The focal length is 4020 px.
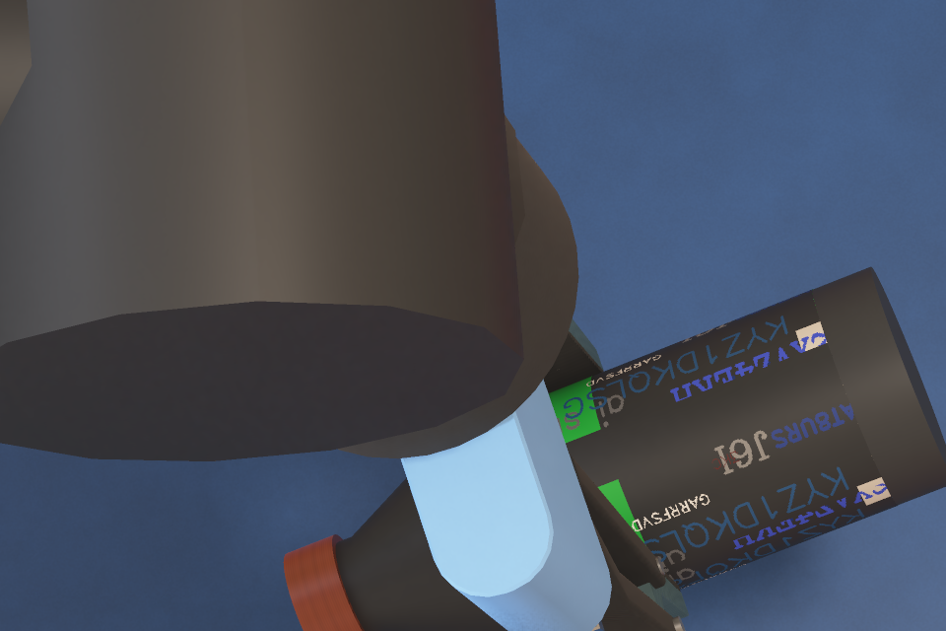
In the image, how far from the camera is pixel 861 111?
120.6cm

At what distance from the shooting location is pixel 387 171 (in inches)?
25.54

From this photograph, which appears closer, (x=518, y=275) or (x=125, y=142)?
(x=125, y=142)

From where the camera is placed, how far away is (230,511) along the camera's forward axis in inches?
46.74

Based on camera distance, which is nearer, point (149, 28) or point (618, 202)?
point (149, 28)

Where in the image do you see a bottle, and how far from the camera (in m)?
(689, 457), 0.949 m

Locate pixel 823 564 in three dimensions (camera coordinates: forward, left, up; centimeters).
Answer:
(116.9, -10.2, -7.2)

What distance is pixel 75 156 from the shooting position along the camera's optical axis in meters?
0.646

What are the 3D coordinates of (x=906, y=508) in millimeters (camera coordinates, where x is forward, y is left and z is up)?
(1172, -126, -56)

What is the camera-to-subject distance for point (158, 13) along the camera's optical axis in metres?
0.648

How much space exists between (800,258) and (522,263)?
444 mm

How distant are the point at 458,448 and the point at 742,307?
15.85 inches

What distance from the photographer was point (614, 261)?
1199 millimetres

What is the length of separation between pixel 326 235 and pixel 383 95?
2.7 cm

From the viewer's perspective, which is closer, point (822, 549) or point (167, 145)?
point (167, 145)

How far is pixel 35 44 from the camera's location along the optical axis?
655 mm

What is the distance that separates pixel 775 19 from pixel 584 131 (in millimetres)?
67

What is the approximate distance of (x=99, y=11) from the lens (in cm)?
64.9
